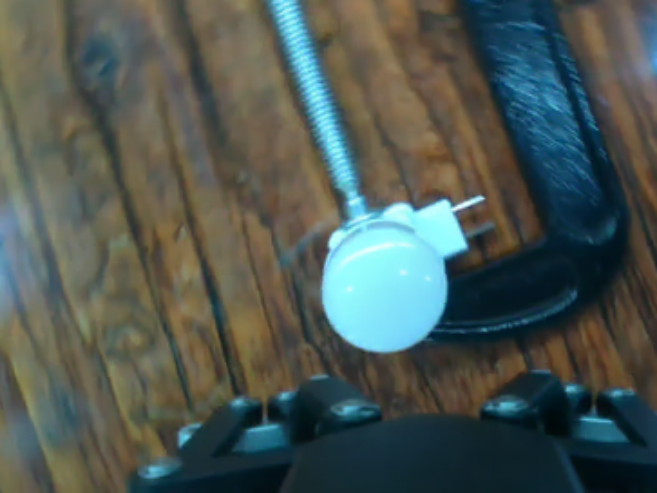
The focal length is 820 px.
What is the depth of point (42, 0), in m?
0.412
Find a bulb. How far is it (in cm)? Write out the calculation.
Position in the image: (382, 285)
Edges: (384, 222), (384, 352)
Size in pixels = 352 - 222 = 130 px
Physical size ≈ 5.0 cm
Depth = focal length * physical size / size in pixels = 820 * 5.0 / 130 = 31.5 cm
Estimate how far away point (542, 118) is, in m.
0.409
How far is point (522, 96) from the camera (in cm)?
40.8
